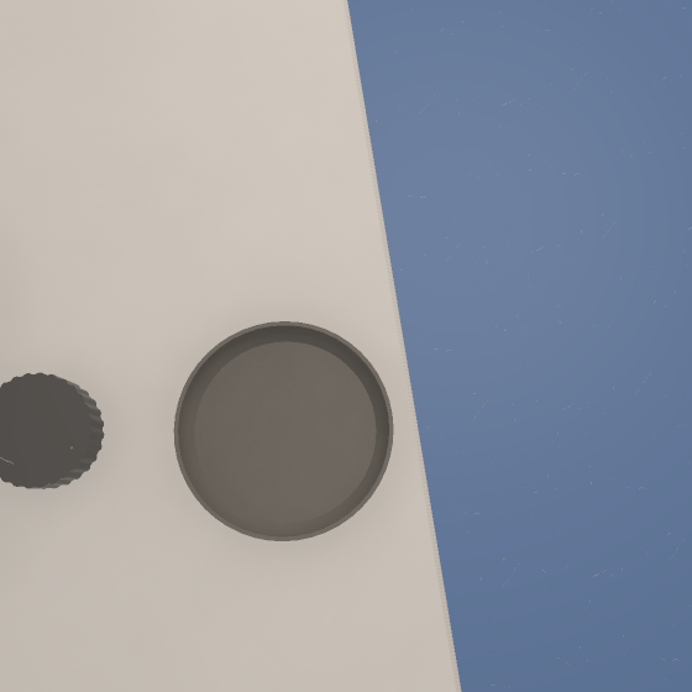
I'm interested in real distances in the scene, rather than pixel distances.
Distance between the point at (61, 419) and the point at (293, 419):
7.7 cm
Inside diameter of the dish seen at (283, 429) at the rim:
7.1 cm
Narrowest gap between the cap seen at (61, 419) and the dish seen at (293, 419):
2.6 cm
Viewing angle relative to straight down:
10°
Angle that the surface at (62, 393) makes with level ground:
0°
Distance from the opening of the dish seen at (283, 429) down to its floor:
0.9 cm
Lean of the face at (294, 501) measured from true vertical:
90°
